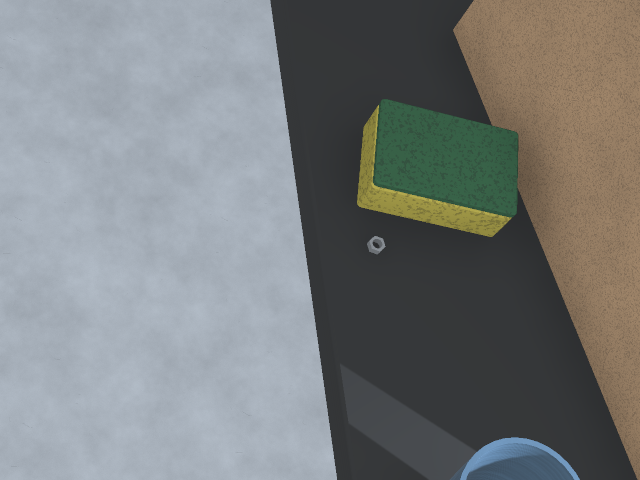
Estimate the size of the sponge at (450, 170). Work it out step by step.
Physical size ≈ 10.2 cm
Edges: (362, 150), (517, 186)
Size in the image = √((517 − 362)² + (186 − 150)²) = 159 px
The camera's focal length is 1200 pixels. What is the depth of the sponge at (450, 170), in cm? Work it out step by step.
Depth = focal length × physical size / size in the image = 1200 × 10.2 / 159 = 77.0 cm
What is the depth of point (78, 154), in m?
1.652
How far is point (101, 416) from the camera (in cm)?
151.3
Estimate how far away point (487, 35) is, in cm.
81.9
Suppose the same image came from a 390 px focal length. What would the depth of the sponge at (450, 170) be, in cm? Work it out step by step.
Depth = focal length × physical size / size in the image = 390 × 10.2 / 159 = 25.0 cm
